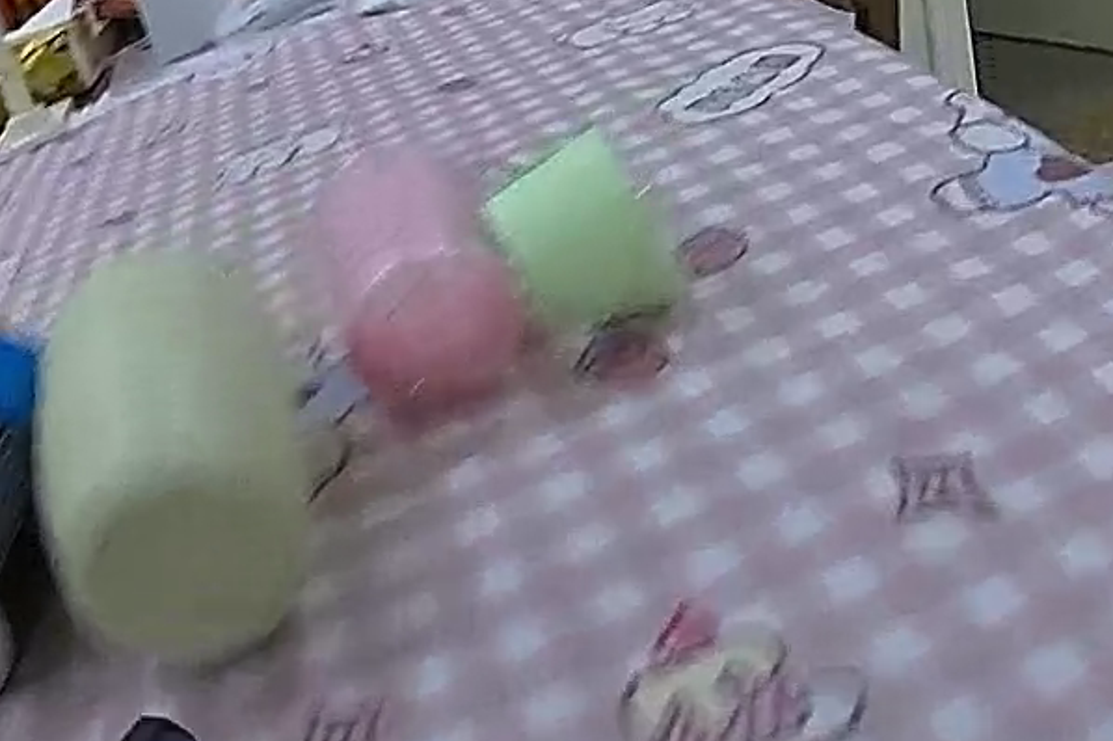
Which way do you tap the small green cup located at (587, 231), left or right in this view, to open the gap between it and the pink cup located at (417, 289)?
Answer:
Right
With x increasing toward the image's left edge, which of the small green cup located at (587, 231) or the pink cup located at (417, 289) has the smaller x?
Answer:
The small green cup
